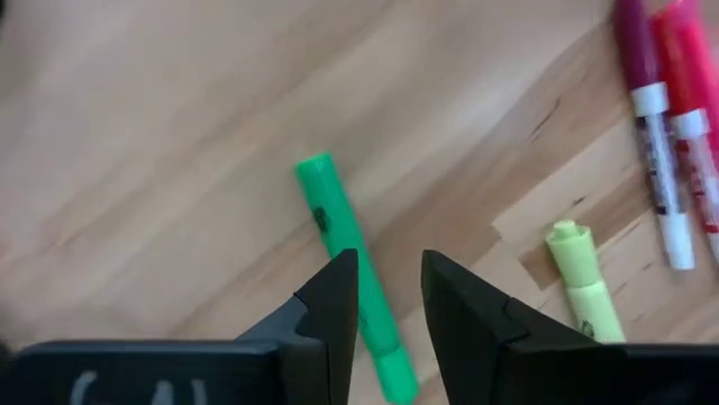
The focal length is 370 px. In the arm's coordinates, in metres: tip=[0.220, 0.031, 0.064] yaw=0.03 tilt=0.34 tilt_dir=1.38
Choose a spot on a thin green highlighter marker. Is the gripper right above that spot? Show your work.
Thin green highlighter marker: at (374, 300)
Going straight down, the gripper lands at: (372, 241)
Error right in the image ≈ 0.000 m
Error up in the image ≈ -0.027 m
Image right, in the arm's axes = (cos(yaw), sin(yaw)) = (cos(0.03), sin(0.03)) = (1.000, 0.030)
Image up, in the arm's axes = (-sin(yaw), cos(yaw)) = (-0.030, 1.000)
Move = error right · image right + error up · image up = 0.000 · (1.000, 0.030) + (-0.027) · (-0.030, 1.000) = (0.001, -0.027) m
New position = tip + move = (0.220, 0.031) + (0.001, -0.027) = (0.221, 0.004) m
Distance to move = √(0.001² + (-0.027)²) = 0.027 m
Lined up (within 0.02 m)? 0.027 ≥ 0.02, so no
